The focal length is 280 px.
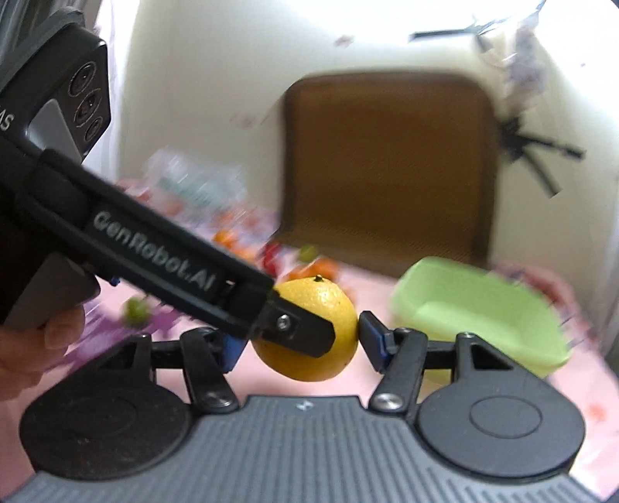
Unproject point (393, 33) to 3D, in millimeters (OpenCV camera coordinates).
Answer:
(163, -383, 390)

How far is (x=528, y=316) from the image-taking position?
0.264 metres

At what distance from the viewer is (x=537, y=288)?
0.354 metres

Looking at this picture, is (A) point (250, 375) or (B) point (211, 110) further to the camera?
(B) point (211, 110)

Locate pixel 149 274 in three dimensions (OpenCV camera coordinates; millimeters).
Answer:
(-37, 6, 64)

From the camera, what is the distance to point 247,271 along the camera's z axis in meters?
0.073

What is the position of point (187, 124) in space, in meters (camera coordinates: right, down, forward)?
(-0.290, -0.315, 0.643)

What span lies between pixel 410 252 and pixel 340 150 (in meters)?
0.211

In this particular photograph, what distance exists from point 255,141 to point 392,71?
0.307m

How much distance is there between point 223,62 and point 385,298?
60.9 cm

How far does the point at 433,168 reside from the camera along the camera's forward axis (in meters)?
0.414

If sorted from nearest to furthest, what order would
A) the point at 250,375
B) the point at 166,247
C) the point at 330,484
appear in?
1. the point at 330,484
2. the point at 166,247
3. the point at 250,375

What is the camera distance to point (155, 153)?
0.722 metres

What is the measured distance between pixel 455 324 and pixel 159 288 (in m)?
0.315

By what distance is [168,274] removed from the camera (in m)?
0.066

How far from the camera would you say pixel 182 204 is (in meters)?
0.535

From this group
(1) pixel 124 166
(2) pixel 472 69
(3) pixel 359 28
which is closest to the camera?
(2) pixel 472 69

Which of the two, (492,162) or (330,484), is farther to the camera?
(492,162)

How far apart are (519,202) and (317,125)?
38.1 centimetres

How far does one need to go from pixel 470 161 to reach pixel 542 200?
0.153 m

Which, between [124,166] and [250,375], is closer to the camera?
[250,375]

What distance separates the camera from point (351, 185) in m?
0.487

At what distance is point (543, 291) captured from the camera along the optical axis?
0.349 meters
